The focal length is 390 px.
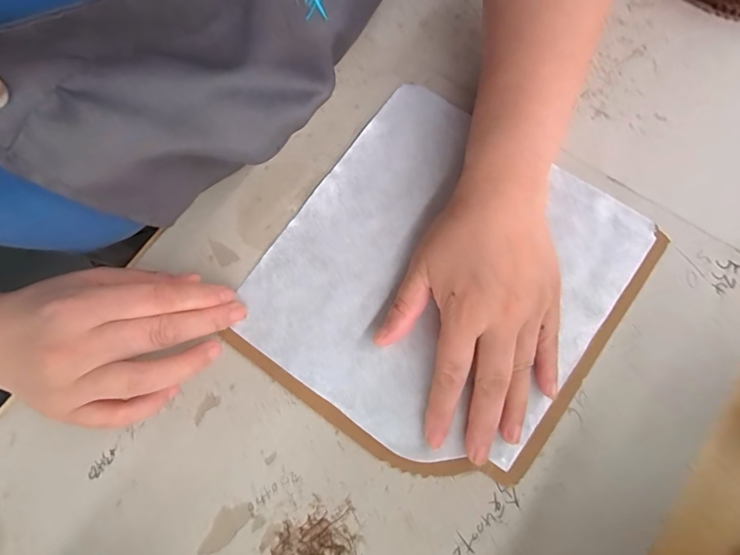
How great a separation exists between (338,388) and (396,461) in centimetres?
5.8

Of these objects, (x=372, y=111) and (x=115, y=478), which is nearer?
(x=115, y=478)

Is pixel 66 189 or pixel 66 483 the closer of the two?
pixel 66 189

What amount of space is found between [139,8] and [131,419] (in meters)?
0.201

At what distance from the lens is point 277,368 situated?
0.258 meters

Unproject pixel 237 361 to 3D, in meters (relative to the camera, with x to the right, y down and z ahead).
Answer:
(-0.089, 0.056, 0.261)

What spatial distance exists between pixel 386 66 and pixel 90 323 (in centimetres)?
27.0

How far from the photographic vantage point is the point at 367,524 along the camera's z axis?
0.237 meters

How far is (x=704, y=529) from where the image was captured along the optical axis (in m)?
0.229

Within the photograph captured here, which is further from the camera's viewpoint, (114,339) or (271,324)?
(271,324)

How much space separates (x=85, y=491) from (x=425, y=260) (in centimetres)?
25.5

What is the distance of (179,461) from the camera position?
0.247m

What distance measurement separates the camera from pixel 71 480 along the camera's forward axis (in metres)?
0.244

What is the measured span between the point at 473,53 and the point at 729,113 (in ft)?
0.640

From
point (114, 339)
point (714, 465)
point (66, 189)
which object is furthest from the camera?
point (714, 465)

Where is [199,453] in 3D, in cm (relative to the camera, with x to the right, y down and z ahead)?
(-10.8, 11.2, 24.8)

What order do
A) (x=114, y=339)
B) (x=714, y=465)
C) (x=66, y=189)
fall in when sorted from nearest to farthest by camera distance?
(x=66, y=189) → (x=114, y=339) → (x=714, y=465)

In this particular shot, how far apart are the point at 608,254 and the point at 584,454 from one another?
0.132 metres

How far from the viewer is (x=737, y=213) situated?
0.897ft

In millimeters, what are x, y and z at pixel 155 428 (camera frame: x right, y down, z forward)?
(-138, 97, 253)

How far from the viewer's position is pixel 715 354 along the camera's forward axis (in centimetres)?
25.3

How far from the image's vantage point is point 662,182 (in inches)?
11.09

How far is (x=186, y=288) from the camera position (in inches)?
9.26
